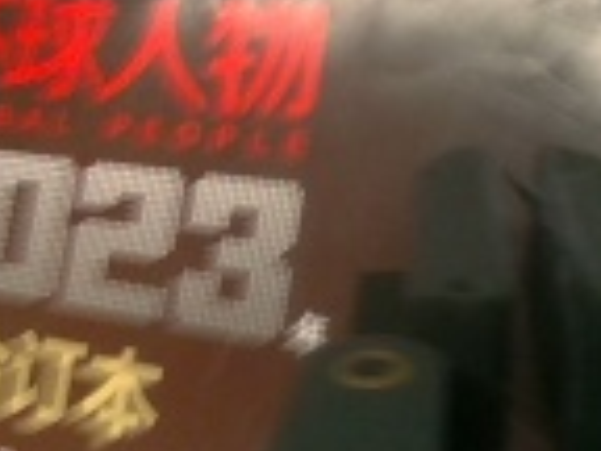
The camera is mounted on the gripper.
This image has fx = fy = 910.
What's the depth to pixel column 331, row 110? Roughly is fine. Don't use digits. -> Eleven centimetres
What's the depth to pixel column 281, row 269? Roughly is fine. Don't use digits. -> Eleven centimetres
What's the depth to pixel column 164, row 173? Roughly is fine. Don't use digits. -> Twelve centimetres
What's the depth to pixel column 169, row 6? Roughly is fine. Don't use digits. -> Thirteen centimetres
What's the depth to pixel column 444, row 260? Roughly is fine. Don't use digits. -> Eight centimetres
